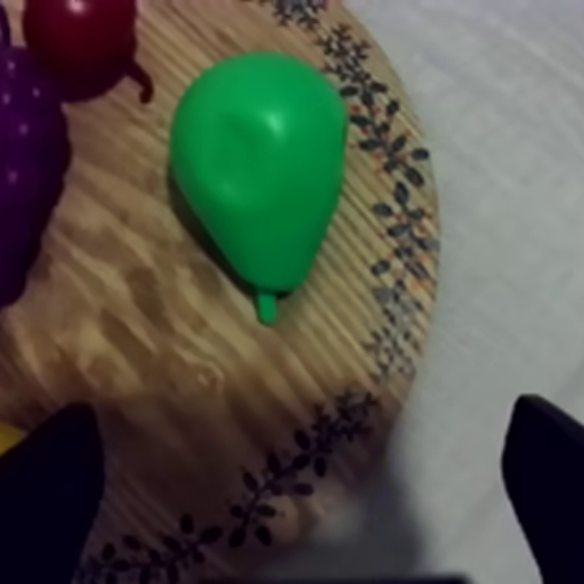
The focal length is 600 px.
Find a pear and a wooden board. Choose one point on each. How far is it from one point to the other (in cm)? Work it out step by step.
Pear: at (258, 162), depth ≈ 19.7 cm
Wooden board: at (165, 389), depth ≈ 24.4 cm
Gap in the image plane ≈ 9.3 cm
Depth gap = 24.4 − 19.7 = 4.7 cm
Distance = √(gap in the image plane² + depth gap²) = √(9.3² + 4.7²) = 10.4 cm
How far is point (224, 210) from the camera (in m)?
0.204
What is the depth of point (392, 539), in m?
0.239
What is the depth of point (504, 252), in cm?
26.1
